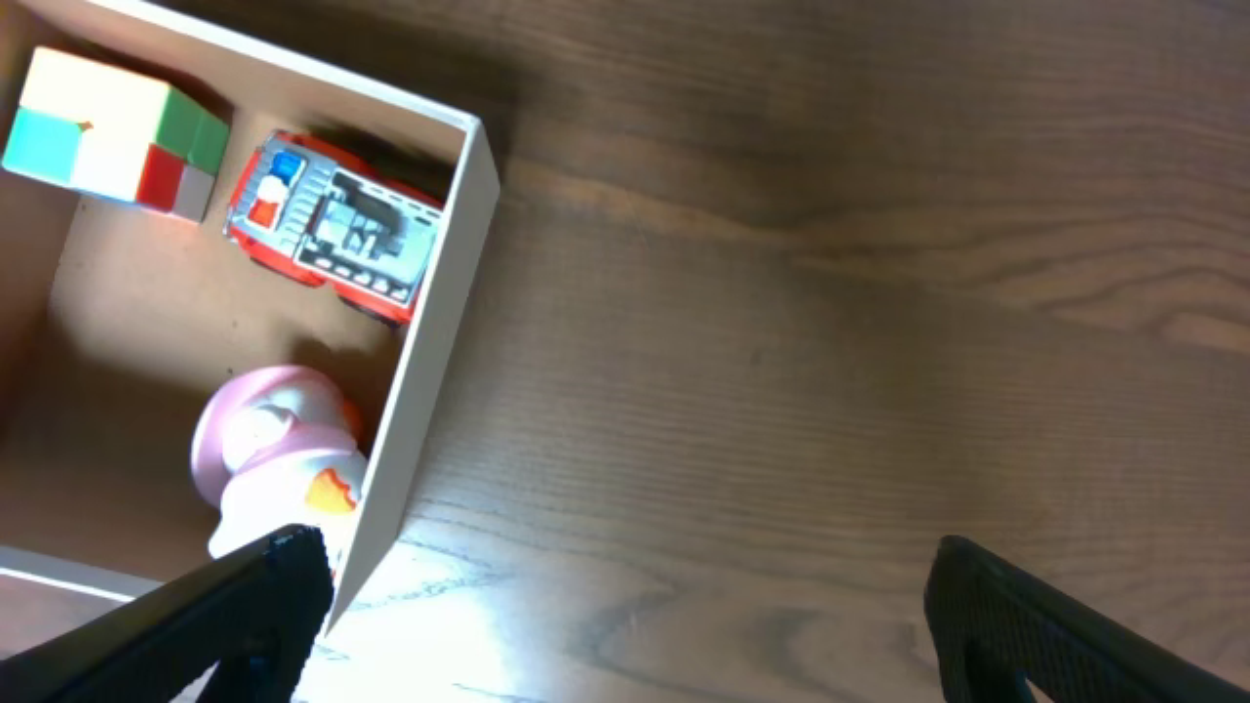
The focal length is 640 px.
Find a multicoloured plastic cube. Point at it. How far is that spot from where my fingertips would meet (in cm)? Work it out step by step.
Where the fingertips would meet: at (618, 581), depth ≈ 9.5 cm
Multicoloured plastic cube: at (114, 137), depth ≈ 24.3 cm
Forward = object depth - fingertip depth = 24.3 - 9.5 = 14.8 cm
Right of the fingertips ≈ -19.5 cm
Down from the fingertips ≈ -11.7 cm
Straight-line distance = √(forward² + right² + down²) = √(14.8² + (-19.5)² + (-11.7)²) = 27.1 cm
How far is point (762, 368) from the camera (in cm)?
33.0
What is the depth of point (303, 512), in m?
0.218
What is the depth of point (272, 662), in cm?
8.4
